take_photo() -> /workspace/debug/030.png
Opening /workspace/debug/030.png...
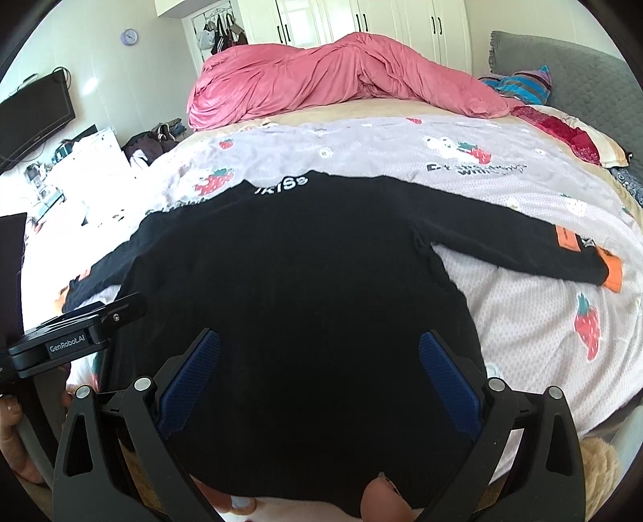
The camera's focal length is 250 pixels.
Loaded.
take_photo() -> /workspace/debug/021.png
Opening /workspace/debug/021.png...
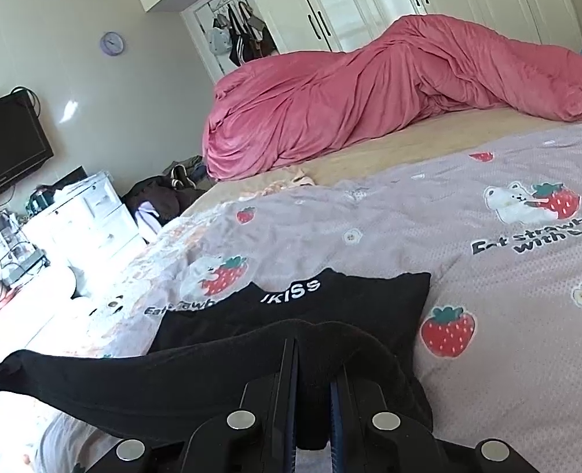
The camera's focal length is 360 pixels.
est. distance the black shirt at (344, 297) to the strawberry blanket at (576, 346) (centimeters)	28.3
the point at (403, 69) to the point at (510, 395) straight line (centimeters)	117.0
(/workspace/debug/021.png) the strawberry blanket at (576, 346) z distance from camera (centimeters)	22.2
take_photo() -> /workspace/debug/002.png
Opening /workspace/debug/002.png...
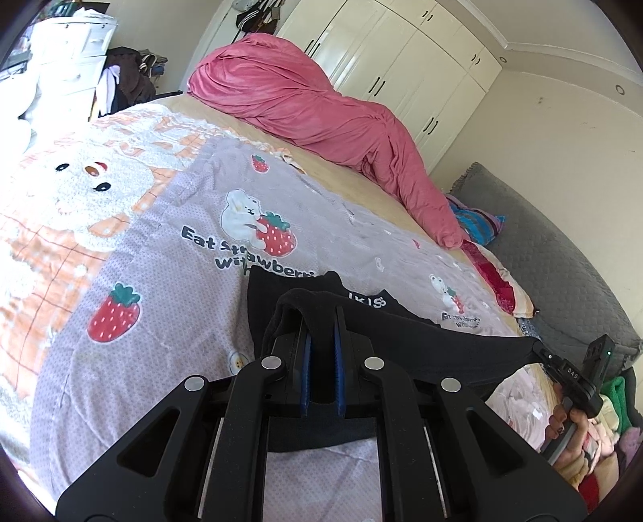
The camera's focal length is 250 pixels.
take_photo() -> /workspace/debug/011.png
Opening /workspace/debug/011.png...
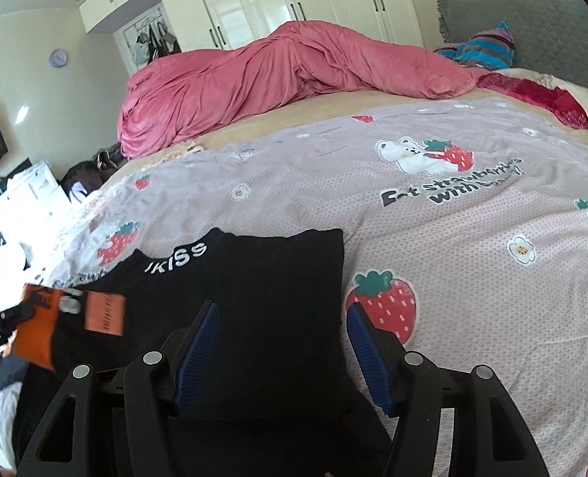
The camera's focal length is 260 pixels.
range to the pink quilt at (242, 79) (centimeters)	90.5
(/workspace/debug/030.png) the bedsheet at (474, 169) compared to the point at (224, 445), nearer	point at (224, 445)
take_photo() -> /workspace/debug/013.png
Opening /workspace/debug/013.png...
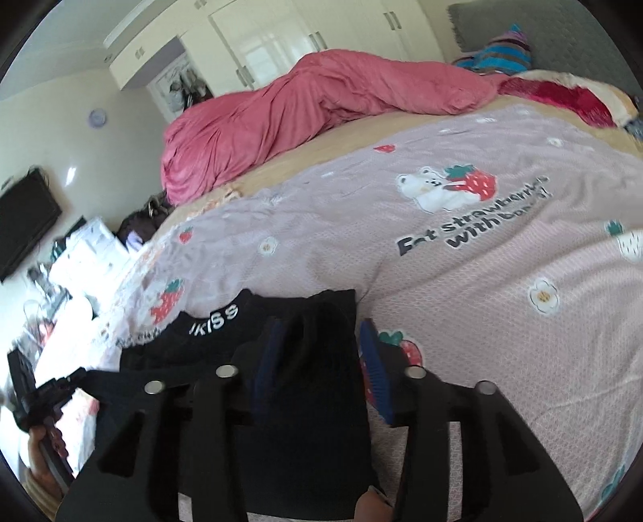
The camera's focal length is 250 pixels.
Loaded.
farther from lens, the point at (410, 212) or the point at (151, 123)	point at (151, 123)
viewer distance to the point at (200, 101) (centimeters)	237.3
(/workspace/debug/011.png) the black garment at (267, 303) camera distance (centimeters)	20.3
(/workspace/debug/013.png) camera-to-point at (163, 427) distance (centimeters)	4.8
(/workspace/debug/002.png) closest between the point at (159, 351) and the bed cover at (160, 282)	point at (159, 351)
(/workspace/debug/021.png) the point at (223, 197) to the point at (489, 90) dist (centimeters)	104.4
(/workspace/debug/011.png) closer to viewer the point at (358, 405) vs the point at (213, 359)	point at (358, 405)
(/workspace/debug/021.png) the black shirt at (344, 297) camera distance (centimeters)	44.2
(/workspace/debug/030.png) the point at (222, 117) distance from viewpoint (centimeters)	107.8
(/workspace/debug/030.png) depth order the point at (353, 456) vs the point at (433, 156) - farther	point at (433, 156)
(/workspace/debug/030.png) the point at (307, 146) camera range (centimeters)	52.8
